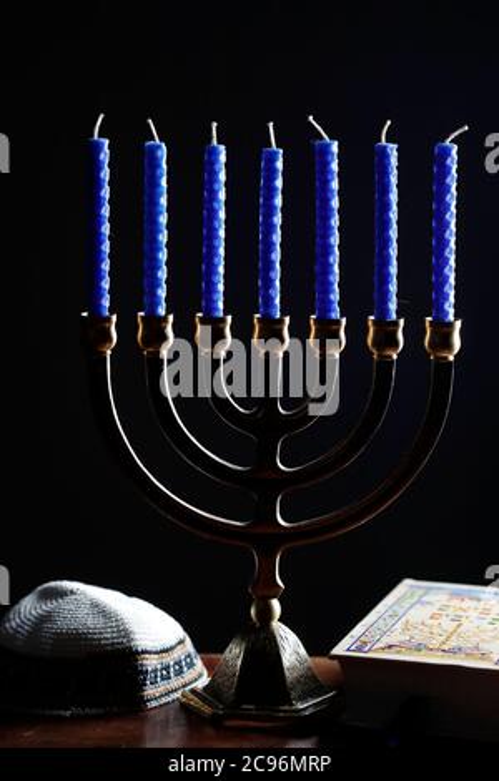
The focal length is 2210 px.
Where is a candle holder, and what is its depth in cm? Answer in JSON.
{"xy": [266, 643], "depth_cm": 149.4}
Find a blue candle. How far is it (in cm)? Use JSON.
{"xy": [326, 226], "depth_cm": 146.3}
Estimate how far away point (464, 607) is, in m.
1.588
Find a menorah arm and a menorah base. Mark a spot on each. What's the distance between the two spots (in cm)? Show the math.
Menorah arm: pixel (127, 452), depth: about 150.4 cm
Menorah base: pixel (265, 682), depth: about 148.5 cm
Difference in the image plane: about 18.0 cm
Depth difference = 150.4 - 148.5 = 1.9 cm
Distance = sqrt(difference in the image plane^2 + depth difference^2) = sqrt(18.0^2 + 1.9^2) = 18.1 cm
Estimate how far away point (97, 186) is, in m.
1.462
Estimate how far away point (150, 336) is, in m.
1.482
